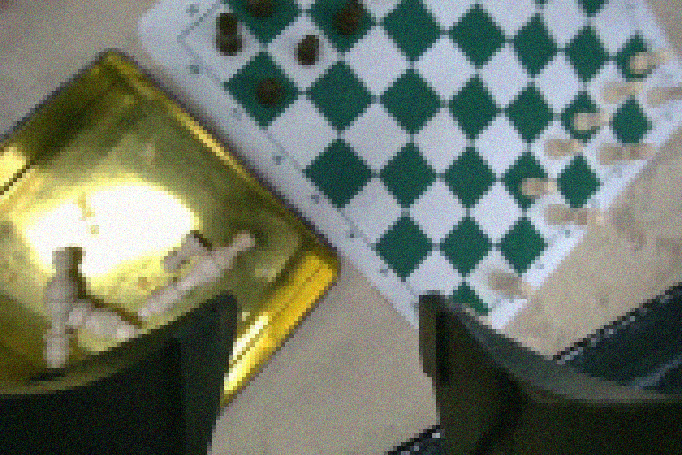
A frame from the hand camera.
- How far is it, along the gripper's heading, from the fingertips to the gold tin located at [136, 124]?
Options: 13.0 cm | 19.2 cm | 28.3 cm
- 13.0 cm
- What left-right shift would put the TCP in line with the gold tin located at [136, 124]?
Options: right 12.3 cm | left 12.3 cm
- left 12.3 cm
